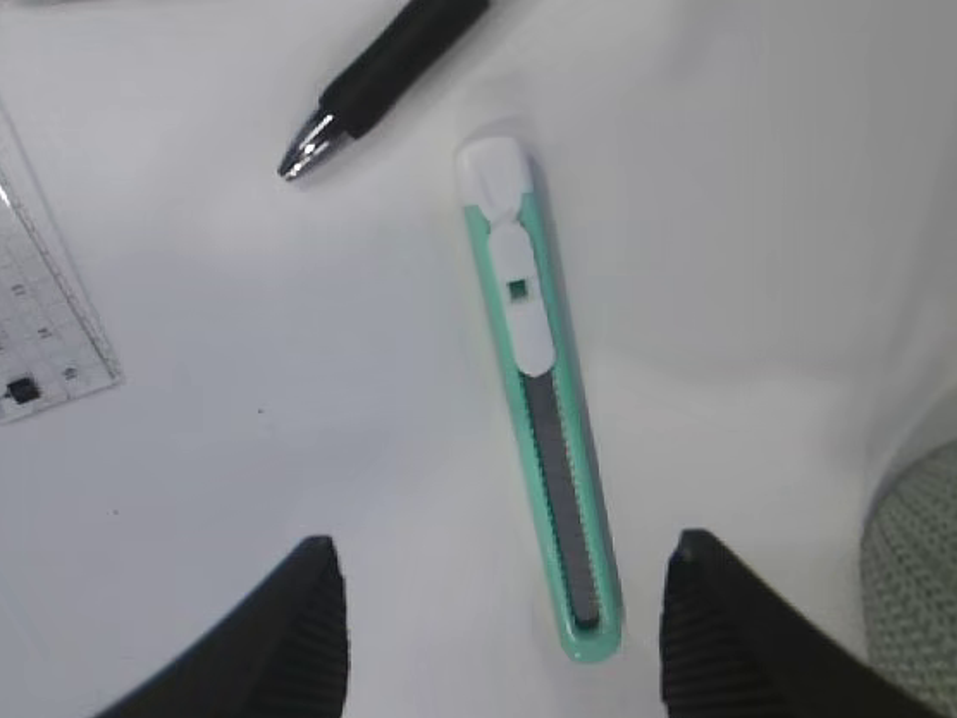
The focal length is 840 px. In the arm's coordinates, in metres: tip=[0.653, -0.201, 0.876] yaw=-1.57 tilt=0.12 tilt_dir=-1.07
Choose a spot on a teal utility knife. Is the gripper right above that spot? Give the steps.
Teal utility knife: at (508, 233)
Going straight down, the gripper lands at: (457, 367)
Error right in the image: about 0.011 m
Error up in the image: about 0.032 m
Image right, in the arm's axes = (cos(yaw), sin(yaw)) = (cos(-1.57), sin(-1.57)) = (0.001, -1.000)
Image up, in the arm's axes = (-sin(yaw), cos(yaw)) = (1.000, 0.001)
Move = error right * image right + error up * image up = 0.011 * (0.001, -1.000) + 0.032 * (1.000, 0.001) = (0.032, -0.011) m
Target = tip + move = (0.653, -0.201) + (0.032, -0.011) = (0.685, -0.212) m
Distance to move = sqrt(0.032^2 + (-0.011)^2) = 0.034 m
Lined up (within 0.02 m)? 0.034 >= 0.02, so no
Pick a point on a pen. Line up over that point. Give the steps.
Pen: at (427, 26)
Going straight down, the gripper lands at: (457, 367)
Error right in the image: about -0.004 m
Error up in the image: about 0.072 m
Image right, in the arm's axes = (cos(yaw), sin(yaw)) = (cos(-1.57), sin(-1.57)) = (0.001, -1.000)
Image up, in the arm's axes = (-sin(yaw), cos(yaw)) = (1.000, 0.001)
Move = error right * image right + error up * image up = -0.004 * (0.001, -1.000) + 0.072 * (1.000, 0.001) = (0.072, 0.004) m
Target = tip + move = (0.653, -0.201) + (0.072, 0.004) = (0.725, -0.197) m
Distance to move = sqrt(0.072^2 + 0.004^2) = 0.072 m
Lined up before moving (within 0.02 m)? 0.072 >= 0.02, so no
